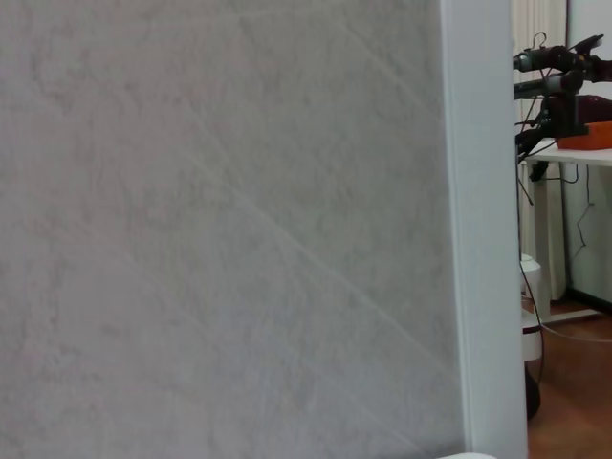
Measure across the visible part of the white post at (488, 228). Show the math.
Actual span ~ 5.5 cm
Endpoints: (451, 230), (516, 228)
Span in pixels = sqrt((516 - 451)**2 + (230 - 228)**2) = 65 px
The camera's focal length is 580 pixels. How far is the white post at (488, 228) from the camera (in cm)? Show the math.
Distance = focal length * actual span / span in pixels = 580 * 5.5 / 65 = 49.1 cm
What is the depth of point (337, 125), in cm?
47.8
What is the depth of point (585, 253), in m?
2.682
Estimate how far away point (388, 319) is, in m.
0.514
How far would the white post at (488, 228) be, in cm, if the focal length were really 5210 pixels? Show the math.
Distance = focal length * actual span / span in pixels = 5210 * 5.5 / 65 = 440.8 cm
